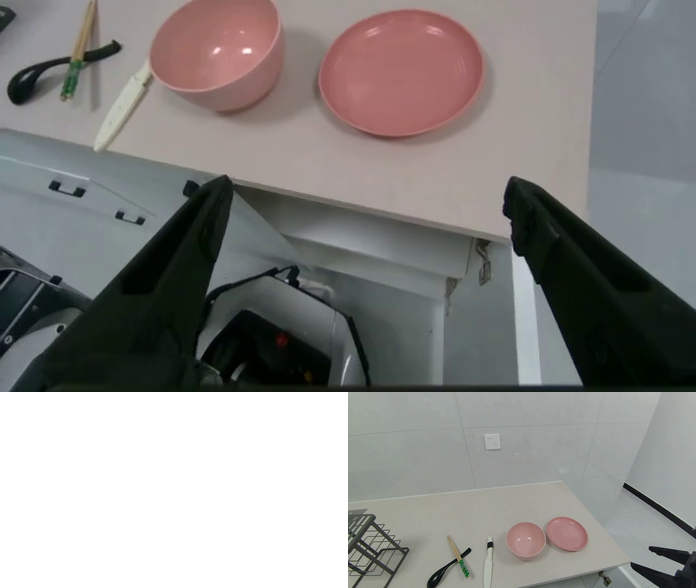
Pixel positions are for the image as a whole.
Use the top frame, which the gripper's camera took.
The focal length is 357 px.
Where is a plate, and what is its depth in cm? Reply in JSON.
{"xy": [400, 71], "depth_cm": 39.5}
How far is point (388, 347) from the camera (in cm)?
98.3
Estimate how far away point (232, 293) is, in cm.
92.5
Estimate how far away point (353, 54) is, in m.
0.407
